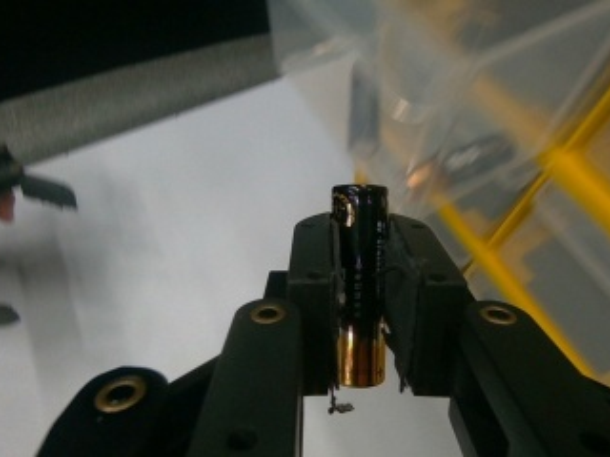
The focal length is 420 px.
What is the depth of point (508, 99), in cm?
12.1
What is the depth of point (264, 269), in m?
0.391
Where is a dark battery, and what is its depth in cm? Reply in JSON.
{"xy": [359, 200], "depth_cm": 9.1}
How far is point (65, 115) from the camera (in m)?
1.302
